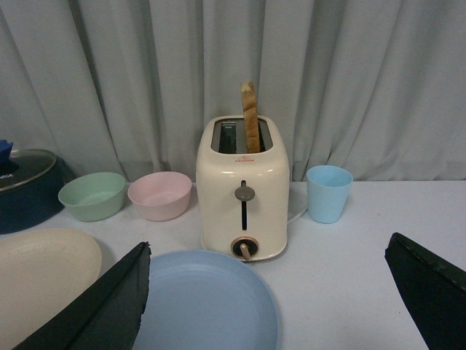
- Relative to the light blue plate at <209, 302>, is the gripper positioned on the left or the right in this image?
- right
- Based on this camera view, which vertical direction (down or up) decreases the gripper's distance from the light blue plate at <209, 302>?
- down
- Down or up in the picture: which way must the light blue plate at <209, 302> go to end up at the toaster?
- up
